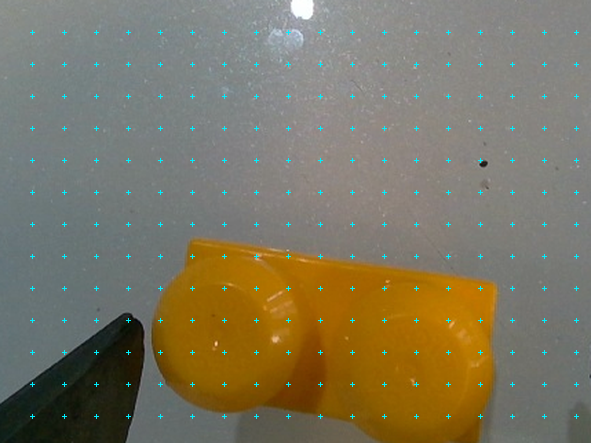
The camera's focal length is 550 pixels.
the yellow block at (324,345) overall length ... 2.3 in
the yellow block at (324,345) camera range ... 3.9 in
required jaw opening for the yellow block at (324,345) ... 1.1 in
